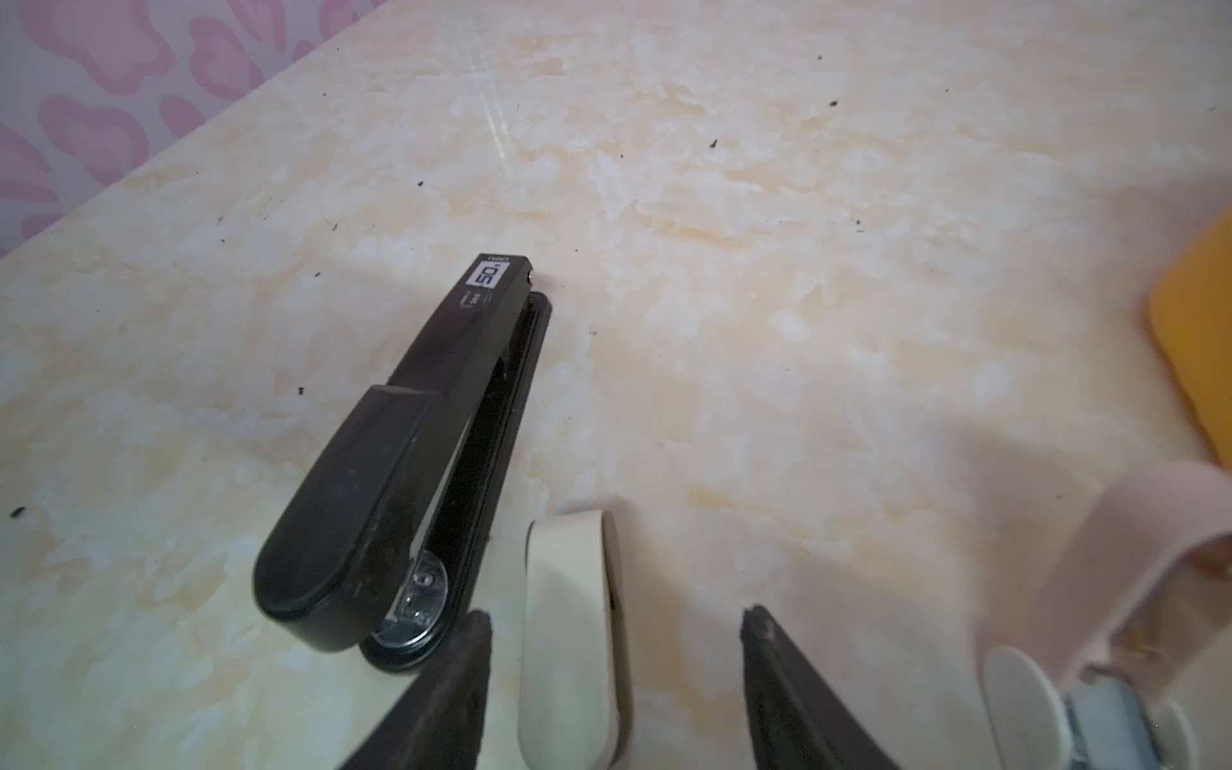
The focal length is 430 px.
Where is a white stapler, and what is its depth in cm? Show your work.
Position in the image: (573, 634)
Edge pixels: (522, 639), (613, 639)
Apparent size = 613 - 522 = 91 px
Real size ≈ 2.3 cm
Distance = focal length × real size / apparent size = 430 × 2.3 / 91 = 10.9 cm
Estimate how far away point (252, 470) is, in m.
0.191
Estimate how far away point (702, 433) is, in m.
0.173
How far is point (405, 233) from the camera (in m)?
0.261
